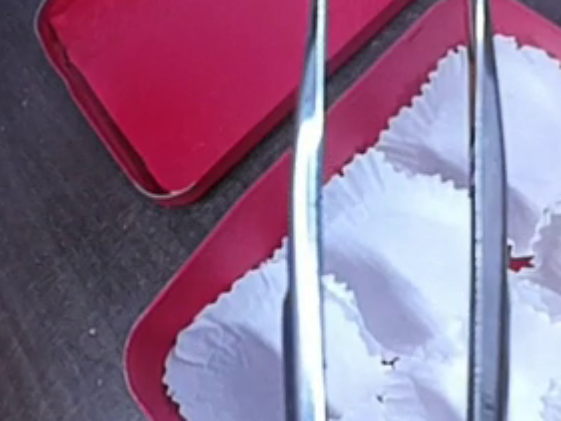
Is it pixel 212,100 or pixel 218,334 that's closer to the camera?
pixel 218,334
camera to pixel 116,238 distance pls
0.318 m
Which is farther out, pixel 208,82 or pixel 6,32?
pixel 6,32
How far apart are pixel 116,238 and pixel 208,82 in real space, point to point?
0.086 m
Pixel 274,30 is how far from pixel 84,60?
0.119 m
